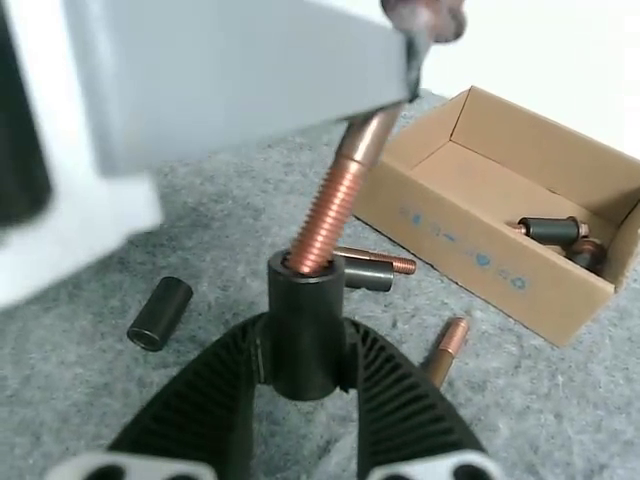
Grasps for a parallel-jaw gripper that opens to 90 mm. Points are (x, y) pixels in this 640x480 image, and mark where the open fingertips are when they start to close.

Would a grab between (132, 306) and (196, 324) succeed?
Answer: Yes

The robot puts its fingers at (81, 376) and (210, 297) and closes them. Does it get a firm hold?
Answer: No

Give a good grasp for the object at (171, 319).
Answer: [[125, 305], [201, 327]]

